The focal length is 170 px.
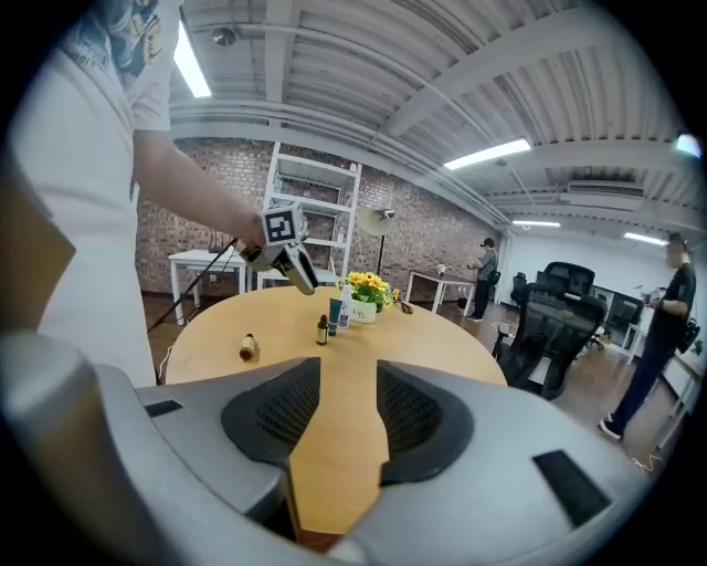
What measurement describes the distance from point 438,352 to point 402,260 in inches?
109.16

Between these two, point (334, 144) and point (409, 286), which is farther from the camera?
point (409, 286)

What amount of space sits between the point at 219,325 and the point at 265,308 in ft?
0.617

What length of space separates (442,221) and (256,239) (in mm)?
3835

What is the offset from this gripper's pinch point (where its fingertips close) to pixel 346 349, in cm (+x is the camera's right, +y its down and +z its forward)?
(-0.5, 14.2, 31.5)

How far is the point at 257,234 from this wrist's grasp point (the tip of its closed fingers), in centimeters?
28.4

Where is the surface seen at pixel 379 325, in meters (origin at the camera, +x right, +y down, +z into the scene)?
(0.105, 0.180, 0.593)

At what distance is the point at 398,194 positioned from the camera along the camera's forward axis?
2.755 m

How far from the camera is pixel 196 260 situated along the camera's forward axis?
127.5cm

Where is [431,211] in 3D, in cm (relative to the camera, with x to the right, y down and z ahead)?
(165.2, -133.1, 309.3)

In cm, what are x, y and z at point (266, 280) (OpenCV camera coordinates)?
(-123.3, 5.4, 229.2)

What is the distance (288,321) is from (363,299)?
263 mm

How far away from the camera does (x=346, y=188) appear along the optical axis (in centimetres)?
240.3

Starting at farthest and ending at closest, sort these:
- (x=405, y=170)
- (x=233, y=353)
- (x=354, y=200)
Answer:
(x=405, y=170)
(x=354, y=200)
(x=233, y=353)

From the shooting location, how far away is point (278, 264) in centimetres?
32.2

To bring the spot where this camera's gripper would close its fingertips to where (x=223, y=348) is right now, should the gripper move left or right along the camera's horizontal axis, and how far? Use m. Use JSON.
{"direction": "left", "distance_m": 0.298}

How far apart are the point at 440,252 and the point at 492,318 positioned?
6.272 feet

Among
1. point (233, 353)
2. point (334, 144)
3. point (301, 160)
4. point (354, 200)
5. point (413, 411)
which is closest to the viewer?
point (413, 411)

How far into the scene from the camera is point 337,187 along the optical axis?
2326 millimetres

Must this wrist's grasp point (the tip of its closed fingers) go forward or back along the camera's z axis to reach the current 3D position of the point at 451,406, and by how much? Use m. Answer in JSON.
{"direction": "back", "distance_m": 0.060}

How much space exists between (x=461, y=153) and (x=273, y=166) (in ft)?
9.876

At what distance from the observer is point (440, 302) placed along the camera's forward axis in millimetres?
3612

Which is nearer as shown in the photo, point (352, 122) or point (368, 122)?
point (352, 122)

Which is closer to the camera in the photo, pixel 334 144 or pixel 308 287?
pixel 308 287

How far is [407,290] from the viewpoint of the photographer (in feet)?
10.482

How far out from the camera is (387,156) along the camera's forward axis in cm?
248.4

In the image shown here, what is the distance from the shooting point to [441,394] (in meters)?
0.055
